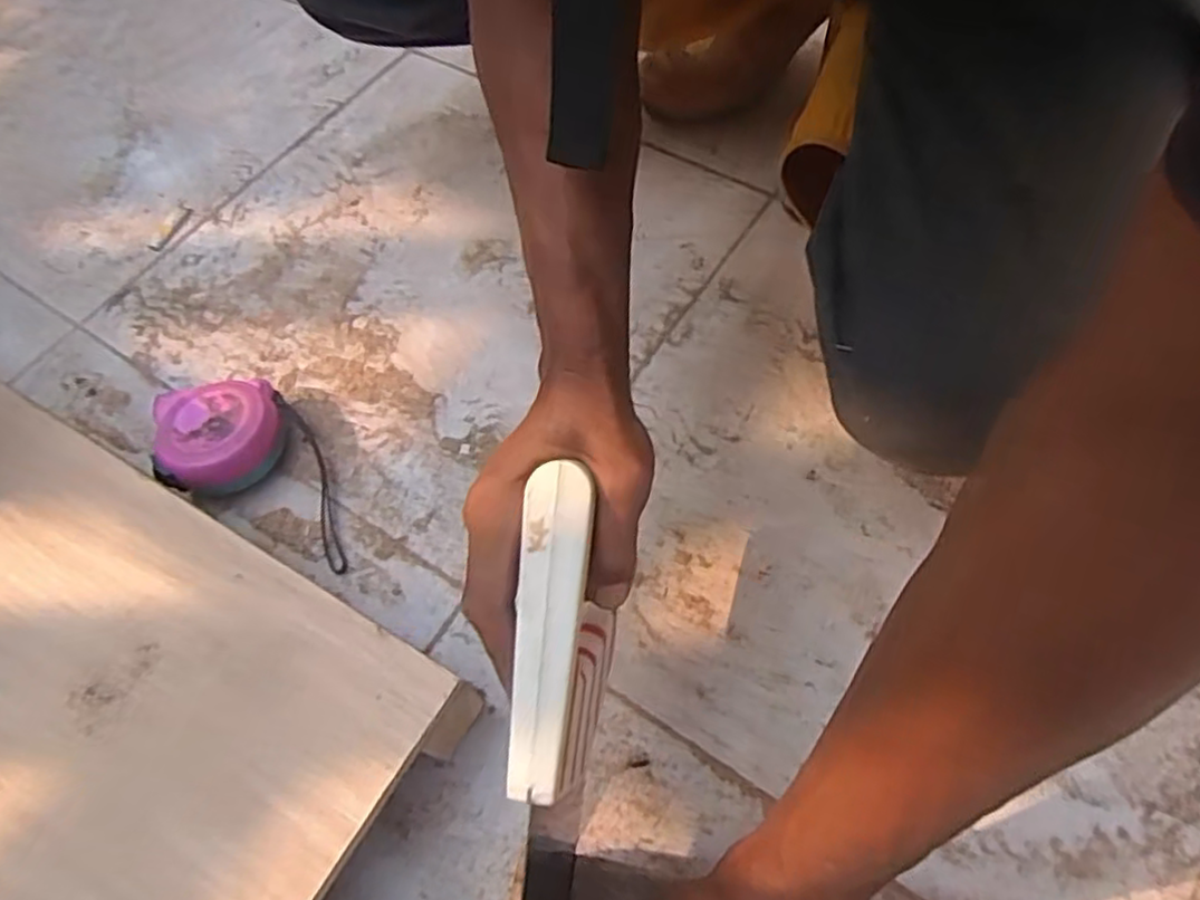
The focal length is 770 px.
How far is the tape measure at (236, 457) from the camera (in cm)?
50.3
